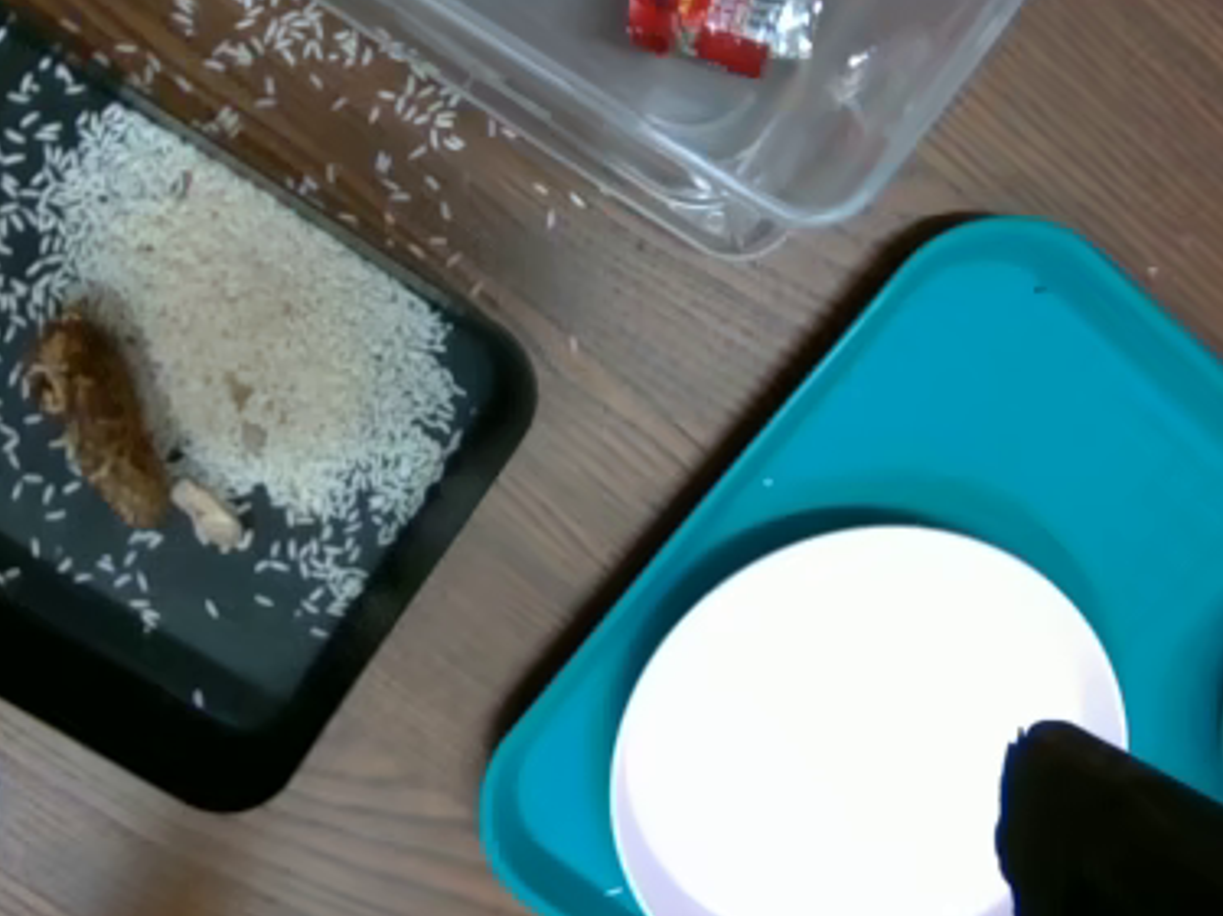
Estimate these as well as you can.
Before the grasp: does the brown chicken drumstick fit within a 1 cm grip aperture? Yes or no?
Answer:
no
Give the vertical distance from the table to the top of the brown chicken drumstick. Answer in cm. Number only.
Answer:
2.8
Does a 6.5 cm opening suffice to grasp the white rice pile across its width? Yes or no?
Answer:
no
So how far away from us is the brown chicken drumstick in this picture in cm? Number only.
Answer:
33.4
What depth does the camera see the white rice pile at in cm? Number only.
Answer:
36.0
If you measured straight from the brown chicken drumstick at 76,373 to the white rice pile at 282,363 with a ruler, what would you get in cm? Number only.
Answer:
6.5
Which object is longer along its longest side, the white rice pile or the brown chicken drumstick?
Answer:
white rice pile
